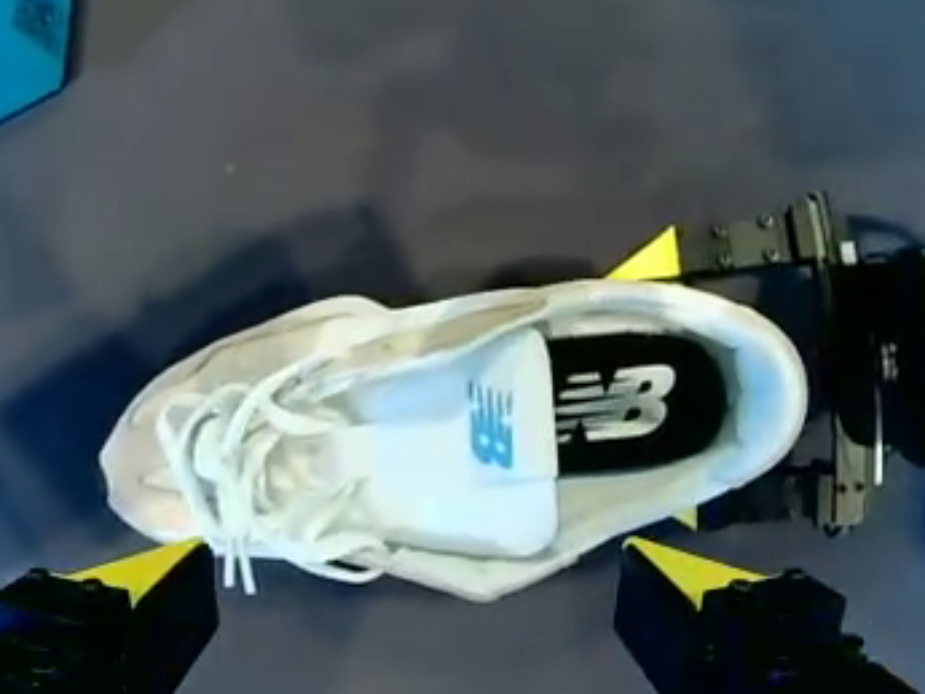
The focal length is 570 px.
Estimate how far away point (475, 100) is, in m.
0.26
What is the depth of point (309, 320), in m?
0.24
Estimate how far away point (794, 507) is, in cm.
18.3
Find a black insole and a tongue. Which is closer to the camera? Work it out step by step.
Black insole: at (642, 400), depth: about 21.7 cm
Tongue: at (451, 448), depth: about 16.2 cm
Compare the depths: 16.2 < 21.7
Answer: tongue
